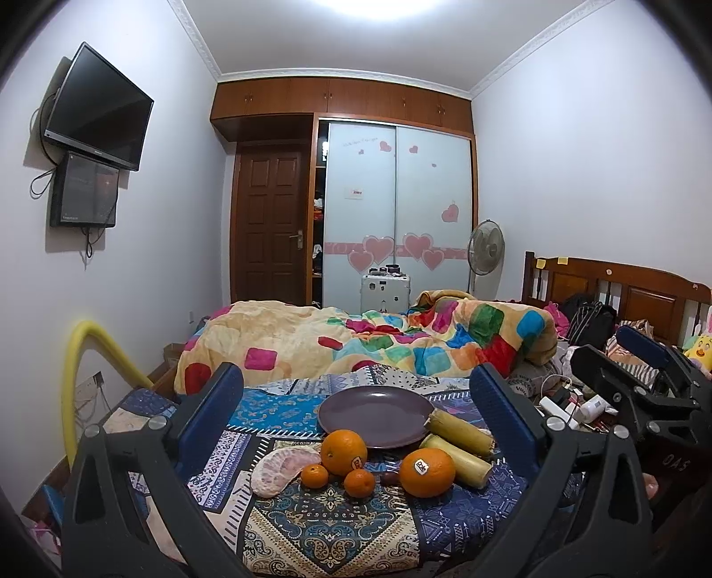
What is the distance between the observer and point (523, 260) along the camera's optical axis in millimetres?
1753

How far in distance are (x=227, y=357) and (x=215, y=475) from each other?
1.775 feet

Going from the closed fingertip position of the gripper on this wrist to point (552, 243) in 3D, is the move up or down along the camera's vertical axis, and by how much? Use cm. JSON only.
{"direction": "up", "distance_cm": 31.4}

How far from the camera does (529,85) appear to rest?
51.81 inches

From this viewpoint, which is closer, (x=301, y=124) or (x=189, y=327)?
(x=189, y=327)

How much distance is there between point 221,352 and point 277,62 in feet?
8.28

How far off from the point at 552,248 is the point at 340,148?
188.9 cm

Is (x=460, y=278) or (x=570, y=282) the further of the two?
(x=460, y=278)

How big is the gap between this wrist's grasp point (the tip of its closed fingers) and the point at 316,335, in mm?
805

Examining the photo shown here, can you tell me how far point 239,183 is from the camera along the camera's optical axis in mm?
2674

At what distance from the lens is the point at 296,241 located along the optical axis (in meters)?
2.82

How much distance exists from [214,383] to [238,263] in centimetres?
298.5

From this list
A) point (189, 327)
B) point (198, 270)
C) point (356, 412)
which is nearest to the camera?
point (356, 412)

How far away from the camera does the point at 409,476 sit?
0.802ft

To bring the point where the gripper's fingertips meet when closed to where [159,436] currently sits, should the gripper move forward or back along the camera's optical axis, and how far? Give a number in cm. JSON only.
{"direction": "back", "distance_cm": 7.4}

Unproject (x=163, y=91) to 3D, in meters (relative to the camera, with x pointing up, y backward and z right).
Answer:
(1.283, -1.090, -1.274)

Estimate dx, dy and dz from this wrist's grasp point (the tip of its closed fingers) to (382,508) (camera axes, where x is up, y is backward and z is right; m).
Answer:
(-0.212, -0.099, 0.028)

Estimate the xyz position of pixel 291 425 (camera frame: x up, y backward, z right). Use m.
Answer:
(-0.229, -0.403, -0.109)

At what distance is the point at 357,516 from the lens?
8.55 inches

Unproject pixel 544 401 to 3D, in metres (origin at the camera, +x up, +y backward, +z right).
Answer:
(-0.361, -0.655, 0.586)

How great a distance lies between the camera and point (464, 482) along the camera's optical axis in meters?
0.25

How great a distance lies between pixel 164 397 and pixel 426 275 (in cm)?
221.9

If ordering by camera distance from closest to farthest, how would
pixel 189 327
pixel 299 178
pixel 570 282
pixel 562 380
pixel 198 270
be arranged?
pixel 562 380
pixel 570 282
pixel 189 327
pixel 198 270
pixel 299 178

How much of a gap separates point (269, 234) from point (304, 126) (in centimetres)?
119.9

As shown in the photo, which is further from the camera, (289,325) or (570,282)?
(570,282)

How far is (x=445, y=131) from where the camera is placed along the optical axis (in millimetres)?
2244

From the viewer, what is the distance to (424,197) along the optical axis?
2.33m
